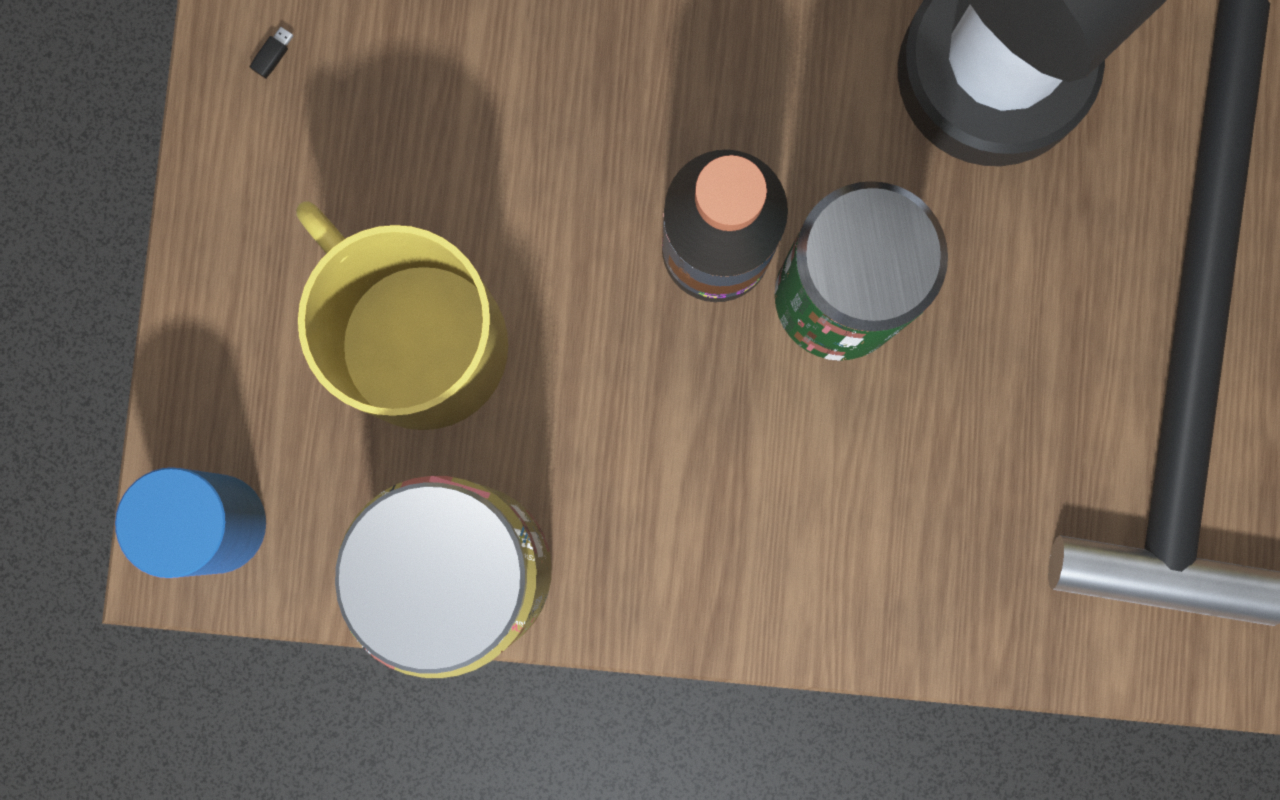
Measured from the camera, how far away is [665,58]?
812 mm

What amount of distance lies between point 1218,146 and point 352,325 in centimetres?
44.3

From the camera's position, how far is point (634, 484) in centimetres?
79.3

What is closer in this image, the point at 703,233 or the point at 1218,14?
the point at 703,233

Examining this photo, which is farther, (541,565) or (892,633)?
(892,633)

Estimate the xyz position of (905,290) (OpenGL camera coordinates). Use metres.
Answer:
(0.115, 0.047, -0.678)

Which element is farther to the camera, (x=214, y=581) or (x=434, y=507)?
(x=214, y=581)

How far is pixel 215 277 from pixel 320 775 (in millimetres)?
994

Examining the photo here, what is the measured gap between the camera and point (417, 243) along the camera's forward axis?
73.1cm

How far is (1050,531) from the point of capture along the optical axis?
2.593ft

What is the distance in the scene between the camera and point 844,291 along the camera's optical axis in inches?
26.69

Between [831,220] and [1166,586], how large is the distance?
0.254 m

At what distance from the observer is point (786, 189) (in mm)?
806

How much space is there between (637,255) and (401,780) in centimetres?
102.5

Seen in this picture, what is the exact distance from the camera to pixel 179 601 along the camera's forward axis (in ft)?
2.586

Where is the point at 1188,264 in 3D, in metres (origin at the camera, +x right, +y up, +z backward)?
(0.274, 0.068, -0.784)

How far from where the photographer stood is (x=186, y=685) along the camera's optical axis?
1.682 metres
